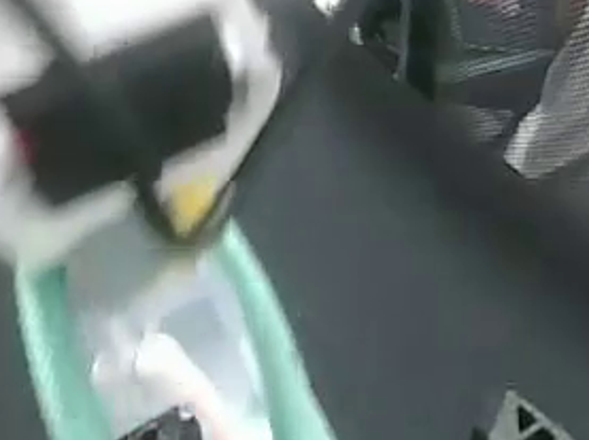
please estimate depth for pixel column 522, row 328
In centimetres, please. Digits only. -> 48
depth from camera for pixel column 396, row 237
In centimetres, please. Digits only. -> 52
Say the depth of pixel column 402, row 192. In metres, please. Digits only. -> 0.55
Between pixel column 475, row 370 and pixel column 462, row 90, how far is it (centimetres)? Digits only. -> 31
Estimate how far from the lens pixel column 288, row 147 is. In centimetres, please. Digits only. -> 57
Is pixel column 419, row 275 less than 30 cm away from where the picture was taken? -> no
